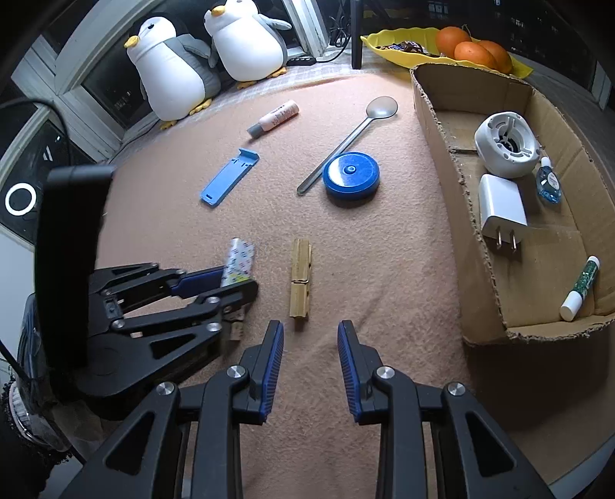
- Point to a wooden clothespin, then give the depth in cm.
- (300, 282), 16.6 centimetres
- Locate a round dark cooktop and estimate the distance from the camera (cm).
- round dark cooktop not visible
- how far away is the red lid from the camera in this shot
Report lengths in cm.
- not visible
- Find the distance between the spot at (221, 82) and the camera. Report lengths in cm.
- 37.1 centimetres
